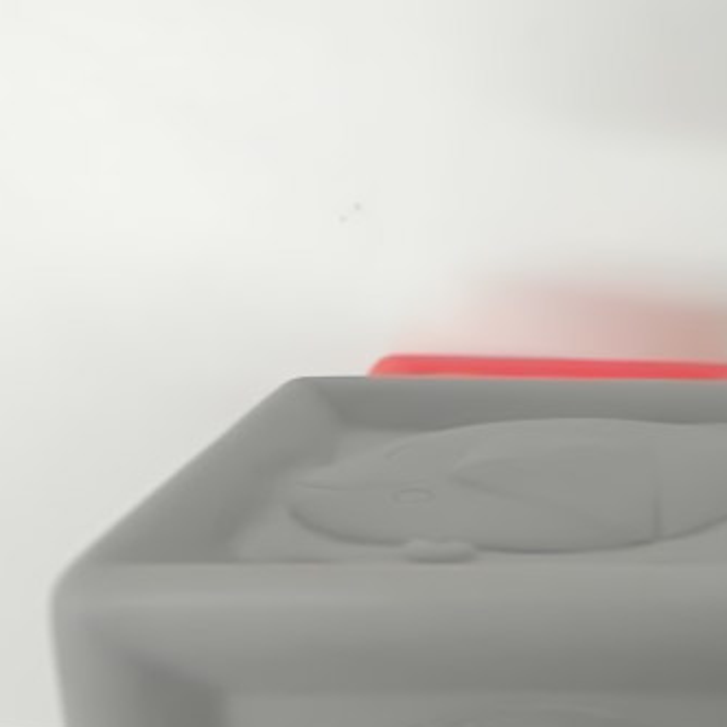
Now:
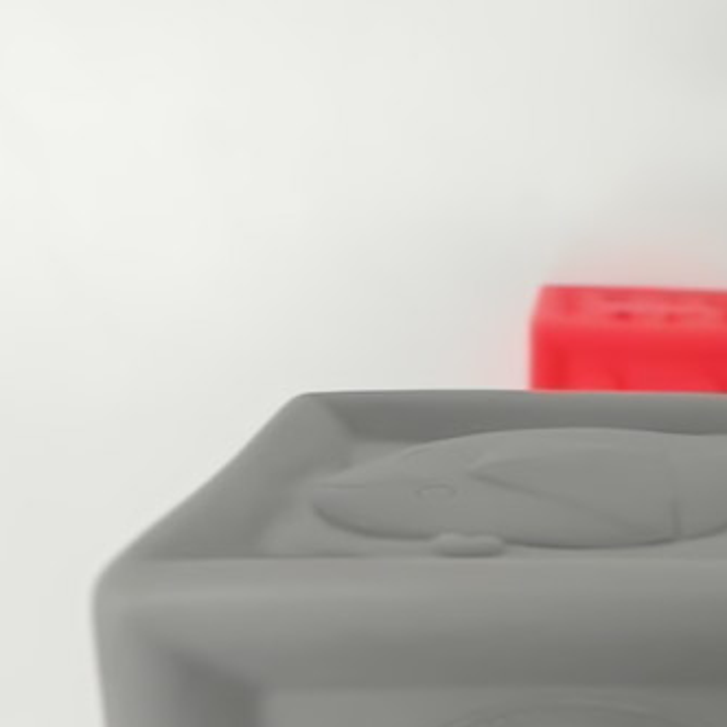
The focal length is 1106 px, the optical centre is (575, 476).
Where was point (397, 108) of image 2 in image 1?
[96, 46]
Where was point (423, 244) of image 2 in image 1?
[162, 286]
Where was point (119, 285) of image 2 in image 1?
out of view
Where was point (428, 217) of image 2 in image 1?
[166, 240]
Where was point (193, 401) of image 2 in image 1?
out of view
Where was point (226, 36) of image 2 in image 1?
out of view
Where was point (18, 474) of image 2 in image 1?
out of view
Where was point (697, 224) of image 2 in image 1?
[641, 247]
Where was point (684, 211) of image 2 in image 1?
[618, 225]
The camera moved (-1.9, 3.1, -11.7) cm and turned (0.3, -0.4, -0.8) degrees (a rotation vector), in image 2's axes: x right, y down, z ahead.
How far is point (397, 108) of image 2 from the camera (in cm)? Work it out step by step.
In image 1: (96, 46)
Lens distortion: small
Corrected for the turn = (96, 46) rotated by (-0.3, 0.4, 0.8) degrees = (112, 47)
Disparity in x = 112 − 397 = -285 px
Pixels from centre = 112 − 575 = -463 px
Depth = (focal length × move right − pixels from centre × move ahead) / disparity = (1106 × (-1.9) − (-463) × (-11.7)) / (-285) = (-2101.4 − 5417.1) / (-285) = -7518.5 / (-285) = 26.4 cm
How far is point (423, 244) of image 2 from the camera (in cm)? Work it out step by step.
In image 1: (162, 286)
Lens distortion: small
Corrected for the turn = (162, 286) rotated by (-0.3, 0.4, 0.8) degrees = (174, 287)
Disparity in x = 174 − 423 = -249 px
Pixels from centre = 174 − 575 = -401 px
Depth = (focal length × move right − pixels from centre × move ahead) / disparity = (1106 × (-1.9) − (-401) × (-11.7)) / (-249) = (-2101.4 − 4691.7) / (-249) = -6793.1 / (-249) = 27.3 cm
